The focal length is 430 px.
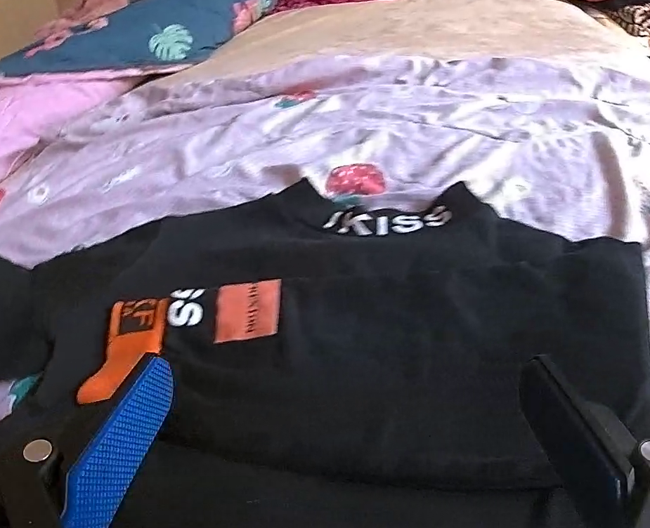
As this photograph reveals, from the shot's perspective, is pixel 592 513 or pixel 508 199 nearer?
pixel 592 513

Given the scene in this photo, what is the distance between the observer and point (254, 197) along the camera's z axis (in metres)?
0.387

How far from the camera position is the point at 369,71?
22.36 inches

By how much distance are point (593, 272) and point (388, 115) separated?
32.5 centimetres

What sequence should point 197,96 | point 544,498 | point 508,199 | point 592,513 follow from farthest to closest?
point 197,96 > point 508,199 > point 544,498 > point 592,513

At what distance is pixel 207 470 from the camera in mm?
194

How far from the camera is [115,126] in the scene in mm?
583

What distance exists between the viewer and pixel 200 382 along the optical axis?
22.7 centimetres

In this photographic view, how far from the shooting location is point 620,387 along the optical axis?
176 mm

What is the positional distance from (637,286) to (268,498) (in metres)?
0.241

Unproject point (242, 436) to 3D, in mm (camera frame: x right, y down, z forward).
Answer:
(-41, 85, 198)

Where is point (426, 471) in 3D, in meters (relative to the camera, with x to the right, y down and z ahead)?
(0.046, 0.096, 0.179)

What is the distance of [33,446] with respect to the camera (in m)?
0.067

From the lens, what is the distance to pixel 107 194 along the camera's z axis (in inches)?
17.21

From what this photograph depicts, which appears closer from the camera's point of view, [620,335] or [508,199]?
[620,335]

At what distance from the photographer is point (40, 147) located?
61.5 centimetres

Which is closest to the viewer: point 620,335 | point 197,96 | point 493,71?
point 620,335

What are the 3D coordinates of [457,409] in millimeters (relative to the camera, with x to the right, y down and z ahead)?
(65, 74, 200)

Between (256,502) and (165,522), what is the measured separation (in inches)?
1.81

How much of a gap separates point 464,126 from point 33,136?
2.566 ft

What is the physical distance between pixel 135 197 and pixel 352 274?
0.275m

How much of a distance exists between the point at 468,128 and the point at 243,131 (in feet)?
0.876
